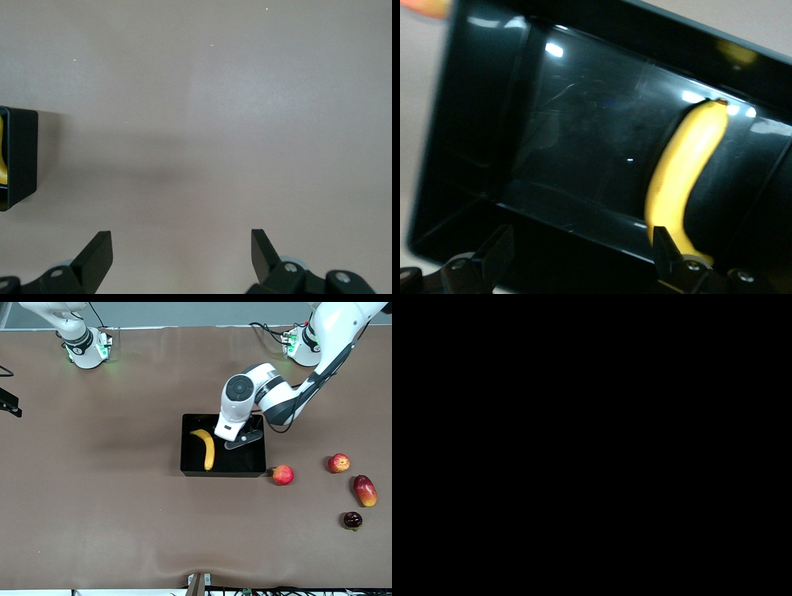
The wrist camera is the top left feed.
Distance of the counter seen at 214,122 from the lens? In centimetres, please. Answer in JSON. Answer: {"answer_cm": 58.9}
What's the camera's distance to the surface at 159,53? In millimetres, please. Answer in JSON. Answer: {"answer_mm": 571}
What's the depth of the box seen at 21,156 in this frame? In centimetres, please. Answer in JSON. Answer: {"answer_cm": 55.9}
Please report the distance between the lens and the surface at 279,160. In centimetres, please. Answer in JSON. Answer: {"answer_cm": 59.5}
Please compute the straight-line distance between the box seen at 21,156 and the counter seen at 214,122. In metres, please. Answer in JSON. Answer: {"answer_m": 0.470}
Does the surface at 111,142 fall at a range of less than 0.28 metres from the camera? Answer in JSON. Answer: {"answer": false}
